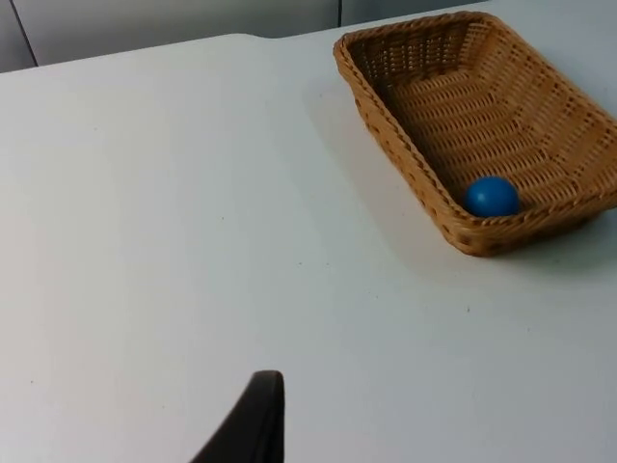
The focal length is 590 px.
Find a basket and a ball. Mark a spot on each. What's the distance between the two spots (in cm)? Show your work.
Basket: pixel (405, 159), depth ≈ 50.3 cm
Ball: pixel (492, 196), depth ≈ 49.4 cm
Gap across the image ≈ 7.7 cm
Depth gap = 50.3 - 49.4 = 0.9 cm
Total distance = √(gap across the image² + depth gap²) = √(7.7² + 0.9²) = 7.8 cm
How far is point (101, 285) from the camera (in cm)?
48.2
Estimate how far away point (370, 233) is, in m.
0.518
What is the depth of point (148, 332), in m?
0.451
